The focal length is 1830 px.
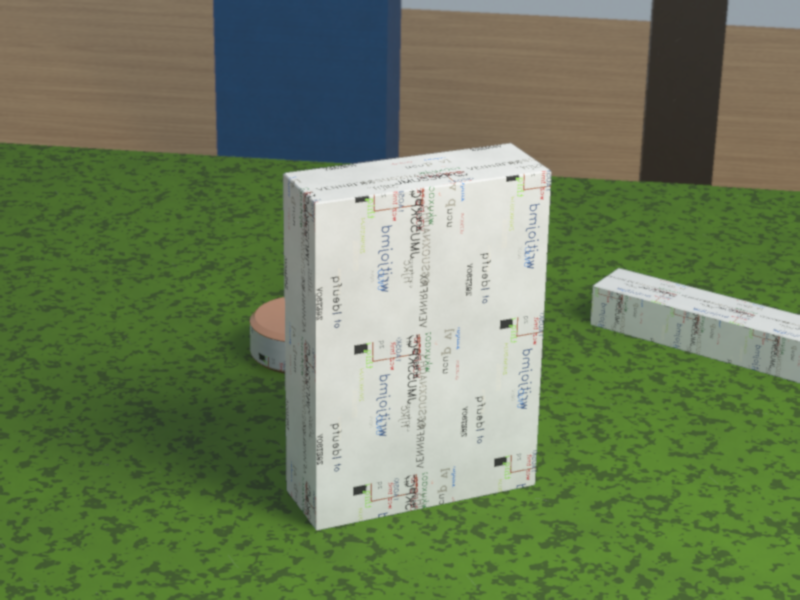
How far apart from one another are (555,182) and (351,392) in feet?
2.316

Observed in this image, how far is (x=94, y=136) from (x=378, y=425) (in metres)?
3.690

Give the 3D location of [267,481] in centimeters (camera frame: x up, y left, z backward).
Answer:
(-12.9, 9.4, -129.8)

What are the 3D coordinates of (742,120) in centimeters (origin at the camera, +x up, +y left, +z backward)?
(49.0, -93.4, -499.8)

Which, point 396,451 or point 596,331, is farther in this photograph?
point 596,331

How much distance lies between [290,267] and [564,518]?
10.15 inches

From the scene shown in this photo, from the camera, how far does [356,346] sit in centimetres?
119.4

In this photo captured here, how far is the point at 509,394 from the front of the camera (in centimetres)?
125.9

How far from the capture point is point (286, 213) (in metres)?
1.196

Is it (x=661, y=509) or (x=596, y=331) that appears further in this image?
(x=596, y=331)

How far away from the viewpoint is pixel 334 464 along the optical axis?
1223 millimetres

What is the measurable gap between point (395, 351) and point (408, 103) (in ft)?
12.874

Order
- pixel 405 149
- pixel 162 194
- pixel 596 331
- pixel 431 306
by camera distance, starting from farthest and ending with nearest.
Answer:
pixel 405 149
pixel 162 194
pixel 596 331
pixel 431 306

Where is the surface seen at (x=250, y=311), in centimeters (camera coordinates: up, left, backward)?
(-1.0, 12.7, -156.2)

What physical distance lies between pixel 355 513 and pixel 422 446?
0.064 m

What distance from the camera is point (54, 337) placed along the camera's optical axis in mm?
1509

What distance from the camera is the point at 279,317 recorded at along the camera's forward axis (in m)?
1.468

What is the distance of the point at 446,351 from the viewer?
1.224 m

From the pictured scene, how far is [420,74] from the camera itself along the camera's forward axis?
533.9 cm

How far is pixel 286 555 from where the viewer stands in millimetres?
1210

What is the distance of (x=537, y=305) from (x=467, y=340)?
5.5 centimetres

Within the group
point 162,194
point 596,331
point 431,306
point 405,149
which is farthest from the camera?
point 405,149
